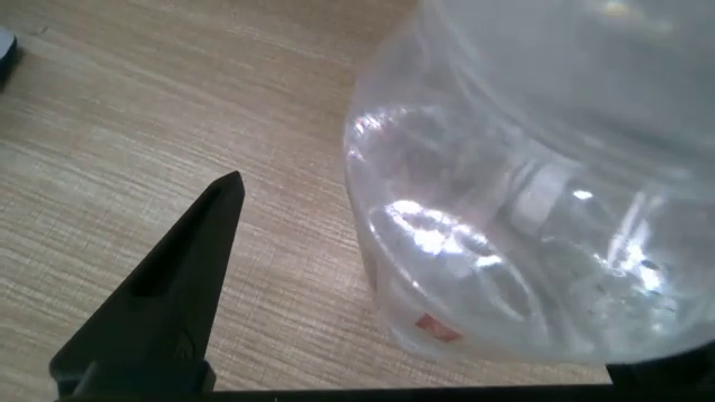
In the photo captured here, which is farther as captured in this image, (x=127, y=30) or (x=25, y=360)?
(x=127, y=30)

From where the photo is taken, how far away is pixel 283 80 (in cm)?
21.5

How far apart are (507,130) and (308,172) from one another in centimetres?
12.9

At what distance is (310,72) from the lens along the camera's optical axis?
0.714ft

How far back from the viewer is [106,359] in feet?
0.21

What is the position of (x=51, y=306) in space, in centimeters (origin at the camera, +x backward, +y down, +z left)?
(-16.7, 4.9, 13.9)

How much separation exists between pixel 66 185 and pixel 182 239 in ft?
0.48

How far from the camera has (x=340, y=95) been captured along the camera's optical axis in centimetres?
21.2

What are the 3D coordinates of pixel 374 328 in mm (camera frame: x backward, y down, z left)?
(-166, 59, -9)

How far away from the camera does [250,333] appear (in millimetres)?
164

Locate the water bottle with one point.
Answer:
(535, 168)

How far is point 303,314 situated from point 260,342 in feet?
0.07

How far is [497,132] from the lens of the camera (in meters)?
0.23

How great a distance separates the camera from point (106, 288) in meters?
0.17

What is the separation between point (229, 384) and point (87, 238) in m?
0.10

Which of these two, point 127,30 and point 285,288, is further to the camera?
point 127,30

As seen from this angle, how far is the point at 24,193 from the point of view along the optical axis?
0.19 meters
